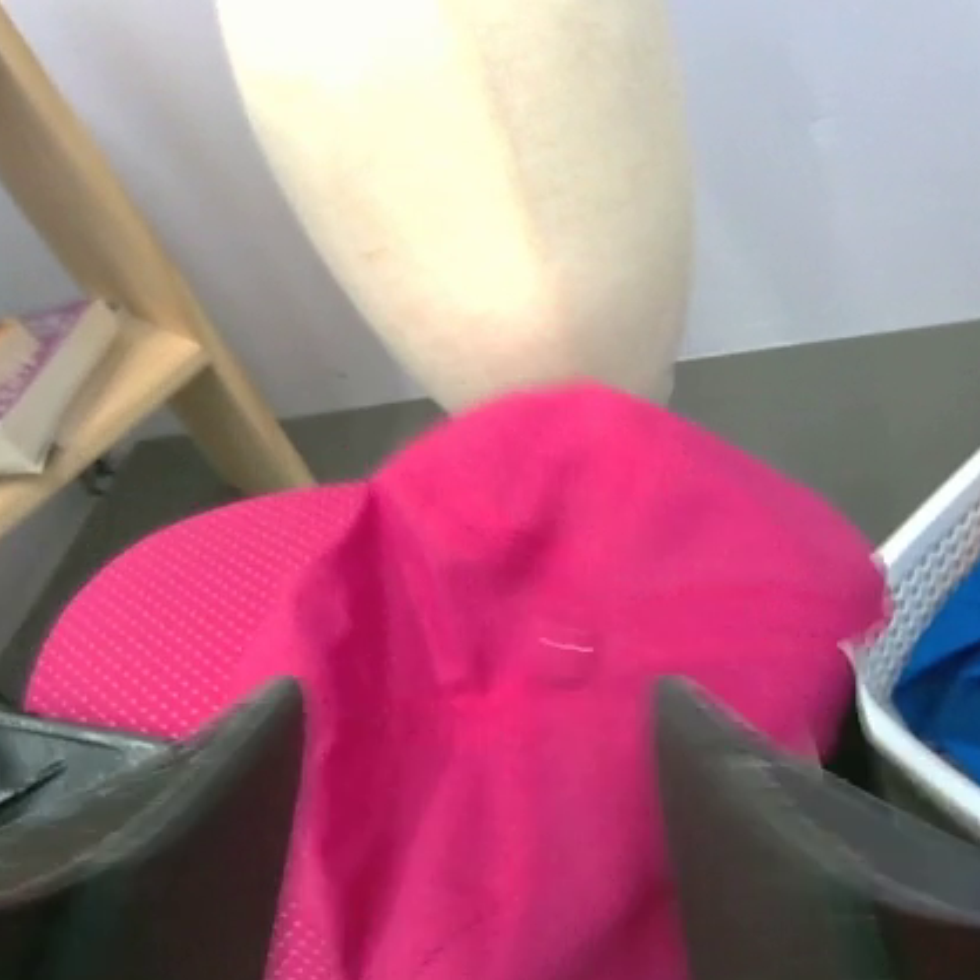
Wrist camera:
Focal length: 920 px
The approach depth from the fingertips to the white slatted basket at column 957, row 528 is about 250 mm.
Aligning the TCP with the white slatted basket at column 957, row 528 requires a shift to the right.
